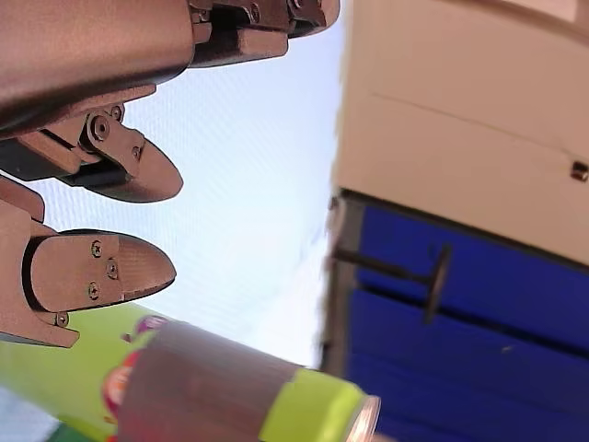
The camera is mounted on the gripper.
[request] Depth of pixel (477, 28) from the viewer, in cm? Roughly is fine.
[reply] 203 centimeters.
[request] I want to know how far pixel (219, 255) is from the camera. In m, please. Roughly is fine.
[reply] 0.42 meters.
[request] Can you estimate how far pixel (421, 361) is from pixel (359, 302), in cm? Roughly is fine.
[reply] 42 centimeters.
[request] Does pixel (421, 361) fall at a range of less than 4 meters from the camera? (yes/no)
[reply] Yes.
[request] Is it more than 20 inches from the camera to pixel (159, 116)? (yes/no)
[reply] No.
